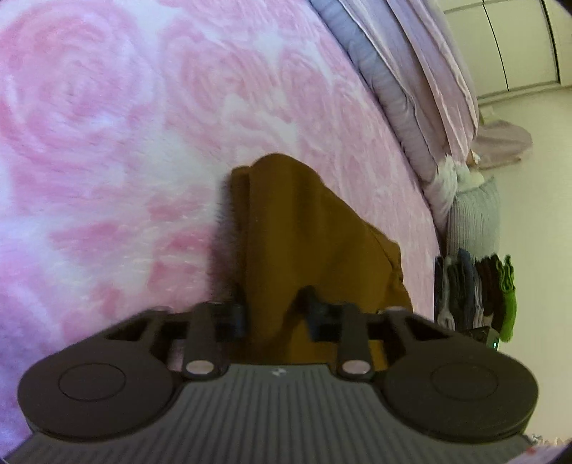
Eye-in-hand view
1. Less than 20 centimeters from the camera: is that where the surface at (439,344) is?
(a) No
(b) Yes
b
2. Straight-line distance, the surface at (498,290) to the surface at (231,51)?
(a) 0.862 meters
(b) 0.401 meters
a
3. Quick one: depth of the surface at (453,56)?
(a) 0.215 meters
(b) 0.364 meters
b
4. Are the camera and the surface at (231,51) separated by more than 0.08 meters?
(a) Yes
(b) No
a
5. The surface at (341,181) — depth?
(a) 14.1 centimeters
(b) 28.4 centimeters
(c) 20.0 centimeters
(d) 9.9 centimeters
b
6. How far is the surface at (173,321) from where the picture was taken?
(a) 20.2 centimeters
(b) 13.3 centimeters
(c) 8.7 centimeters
c
